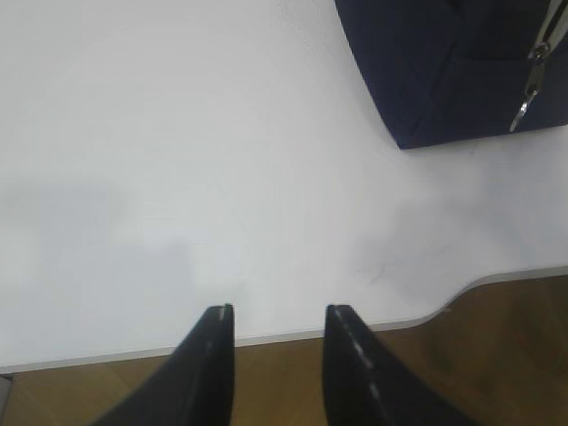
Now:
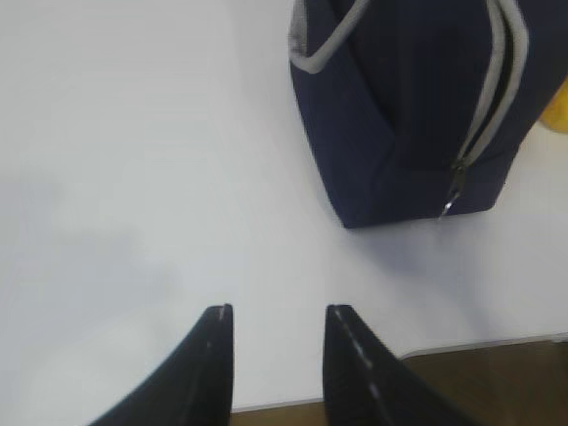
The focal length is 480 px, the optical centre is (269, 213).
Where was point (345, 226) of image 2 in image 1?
[400, 146]
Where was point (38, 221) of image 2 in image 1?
[77, 153]
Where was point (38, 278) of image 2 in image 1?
[77, 208]
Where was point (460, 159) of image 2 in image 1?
[540, 45]
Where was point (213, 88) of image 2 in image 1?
[253, 15]
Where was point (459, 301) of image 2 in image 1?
[536, 223]
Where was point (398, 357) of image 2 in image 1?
[464, 282]
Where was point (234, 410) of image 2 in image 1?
[281, 337]
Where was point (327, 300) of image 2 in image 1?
[382, 224]
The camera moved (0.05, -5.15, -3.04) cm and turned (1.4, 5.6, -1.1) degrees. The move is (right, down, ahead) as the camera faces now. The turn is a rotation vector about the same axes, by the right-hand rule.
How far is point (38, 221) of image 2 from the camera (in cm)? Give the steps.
Same point in image 1: (77, 153)
Lens distortion: small
Without the rotation = (77, 153) rotated by (-1.4, -5.6, 1.1) degrees = (22, 158)
Shift in y = 158 - 221 = -63 px
Pixels from centre = 158 - 213 = -55 px
Depth = (focal length · move down - pixels from centre · move ahead) / shift = (480 · (-5.15) - (-55) · (-3.04)) / (-63) = (-2472 - 167.2) / (-63) = -2639.2 / (-63) = 41.9 cm
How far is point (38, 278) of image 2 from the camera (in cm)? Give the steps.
Same point in image 1: (77, 208)
Lens distortion: small
Without the rotation = (77, 208) rotated by (-1.4, -5.6, 1.1) degrees = (20, 215)
Shift in y = 215 - 278 = -63 px
Pixels from centre = 215 - 213 = 2 px
Depth = (focal length · move down - pixels from centre · move ahead) / shift = (480 · (-5.15) - 2 · (-3.04)) / (-63) = (-2472 - (-6.08)) / (-63) = -2465.92 / (-63) = 39.1 cm
